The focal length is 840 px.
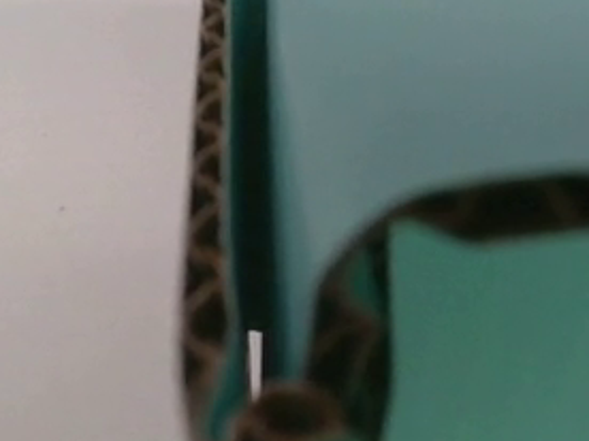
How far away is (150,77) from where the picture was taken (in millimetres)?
220

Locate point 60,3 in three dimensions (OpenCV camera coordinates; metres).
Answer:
(-0.062, -0.057, 0.225)

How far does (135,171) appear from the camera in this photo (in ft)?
0.68

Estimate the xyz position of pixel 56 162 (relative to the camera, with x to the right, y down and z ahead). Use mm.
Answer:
(-57, -14, 202)

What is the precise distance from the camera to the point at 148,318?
0.19 metres

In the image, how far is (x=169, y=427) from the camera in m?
0.18

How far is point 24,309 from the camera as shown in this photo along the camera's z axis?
0.18 metres

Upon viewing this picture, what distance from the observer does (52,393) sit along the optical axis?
0.17 m

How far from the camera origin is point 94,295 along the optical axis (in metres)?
0.19

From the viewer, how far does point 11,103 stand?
20.7cm

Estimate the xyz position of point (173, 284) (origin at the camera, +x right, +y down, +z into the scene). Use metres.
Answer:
(-0.028, 0.015, 0.194)

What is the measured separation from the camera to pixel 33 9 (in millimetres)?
222

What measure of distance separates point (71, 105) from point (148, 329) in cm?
6.2
